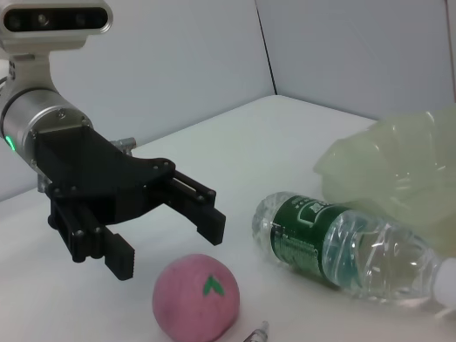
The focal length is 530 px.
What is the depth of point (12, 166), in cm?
83.1
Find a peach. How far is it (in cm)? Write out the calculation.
Pixel: (197, 298)
Endpoints: (164, 331), (227, 268)
Apparent size = sqrt((227 - 164)**2 + (331 - 268)**2) = 89 px
True size ~ 6.7 cm
Distance from the camera = focal length * true size / apparent size = 530 * 6.7 / 89 = 39.9 cm
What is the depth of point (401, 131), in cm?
54.5
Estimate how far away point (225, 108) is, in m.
0.931
